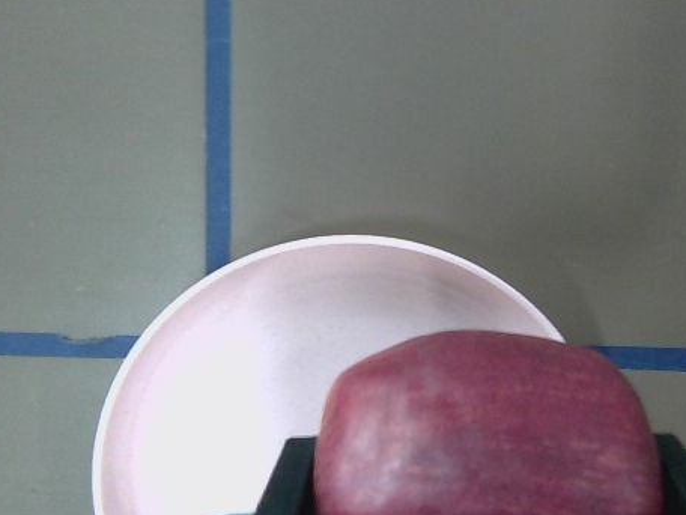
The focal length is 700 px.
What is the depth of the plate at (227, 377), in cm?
26.5
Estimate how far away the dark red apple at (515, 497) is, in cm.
12.8
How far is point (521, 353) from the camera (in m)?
0.143
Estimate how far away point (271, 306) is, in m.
0.274
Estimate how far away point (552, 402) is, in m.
0.131
